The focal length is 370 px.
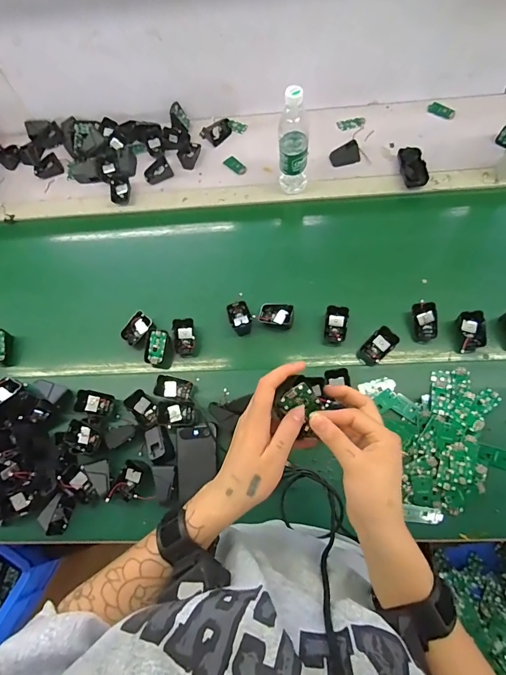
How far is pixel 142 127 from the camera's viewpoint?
969mm

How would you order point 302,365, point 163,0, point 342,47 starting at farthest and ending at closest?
point 342,47 > point 163,0 > point 302,365

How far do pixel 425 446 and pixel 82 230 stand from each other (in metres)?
0.874

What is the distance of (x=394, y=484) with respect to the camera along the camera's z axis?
0.336 metres

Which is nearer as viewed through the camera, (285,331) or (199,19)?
(285,331)

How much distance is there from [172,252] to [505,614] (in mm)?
1037

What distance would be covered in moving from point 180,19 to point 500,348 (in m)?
0.989

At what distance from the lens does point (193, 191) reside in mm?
910

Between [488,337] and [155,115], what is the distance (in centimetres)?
94.4

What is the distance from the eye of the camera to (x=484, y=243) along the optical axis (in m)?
0.809

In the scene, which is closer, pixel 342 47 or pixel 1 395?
pixel 1 395

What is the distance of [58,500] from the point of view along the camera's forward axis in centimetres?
64.8

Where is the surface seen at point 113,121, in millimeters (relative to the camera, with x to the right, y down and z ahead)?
(-364, -565, 976)

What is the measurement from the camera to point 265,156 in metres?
0.933

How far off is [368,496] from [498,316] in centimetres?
57.6

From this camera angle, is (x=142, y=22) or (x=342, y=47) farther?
(x=342, y=47)

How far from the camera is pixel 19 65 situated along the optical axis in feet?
2.864

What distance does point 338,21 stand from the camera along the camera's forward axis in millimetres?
883

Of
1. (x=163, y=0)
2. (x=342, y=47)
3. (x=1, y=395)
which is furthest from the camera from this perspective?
(x=342, y=47)

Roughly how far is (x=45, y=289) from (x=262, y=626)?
850 mm

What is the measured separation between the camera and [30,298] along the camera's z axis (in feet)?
2.835

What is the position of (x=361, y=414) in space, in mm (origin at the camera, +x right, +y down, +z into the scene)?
(108, 76, 371)

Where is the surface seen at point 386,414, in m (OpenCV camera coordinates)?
(0.242, 0.140, 0.678)
